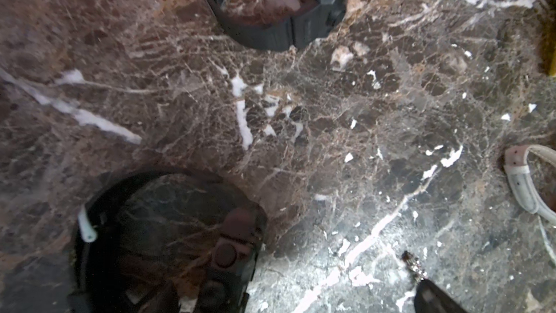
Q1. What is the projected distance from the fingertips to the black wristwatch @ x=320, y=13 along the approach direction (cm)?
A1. 6.8 cm

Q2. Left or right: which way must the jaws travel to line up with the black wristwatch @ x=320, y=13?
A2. right

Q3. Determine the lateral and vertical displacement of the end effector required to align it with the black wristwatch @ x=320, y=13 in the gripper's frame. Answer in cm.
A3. right: 1.2 cm, up: 9.1 cm

